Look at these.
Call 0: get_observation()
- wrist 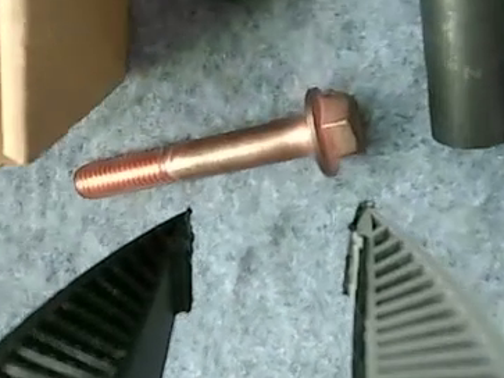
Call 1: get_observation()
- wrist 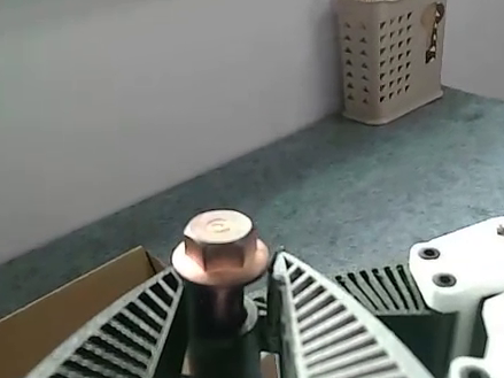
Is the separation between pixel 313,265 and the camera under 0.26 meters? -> No
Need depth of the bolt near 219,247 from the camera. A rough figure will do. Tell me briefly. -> Estimated at 0.11 meters.
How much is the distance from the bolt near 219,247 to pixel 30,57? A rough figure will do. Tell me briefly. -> About 0.41 meters.
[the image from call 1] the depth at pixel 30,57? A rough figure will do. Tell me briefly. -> Depth: 0.45 meters.
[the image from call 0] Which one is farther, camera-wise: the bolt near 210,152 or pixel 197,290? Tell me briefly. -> Looks like pixel 197,290.
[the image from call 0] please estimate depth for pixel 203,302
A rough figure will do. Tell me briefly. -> Close to 0.18 meters.
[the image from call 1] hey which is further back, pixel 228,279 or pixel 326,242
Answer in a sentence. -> The more distant is pixel 326,242.
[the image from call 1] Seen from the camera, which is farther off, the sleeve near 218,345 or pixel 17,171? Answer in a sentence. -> Pixel 17,171 lies farther out.
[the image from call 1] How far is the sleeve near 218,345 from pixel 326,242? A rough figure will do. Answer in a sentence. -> They're about 0.36 meters apart.
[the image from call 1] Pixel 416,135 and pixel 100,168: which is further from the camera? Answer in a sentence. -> Pixel 416,135 is more distant.
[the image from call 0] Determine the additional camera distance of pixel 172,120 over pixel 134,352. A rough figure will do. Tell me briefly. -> Looks like 0.06 meters.
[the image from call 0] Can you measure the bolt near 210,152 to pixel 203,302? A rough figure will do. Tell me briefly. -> Approximately 0.05 meters.
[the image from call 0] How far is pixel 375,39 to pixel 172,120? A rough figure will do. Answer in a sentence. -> They're about 0.05 meters apart.
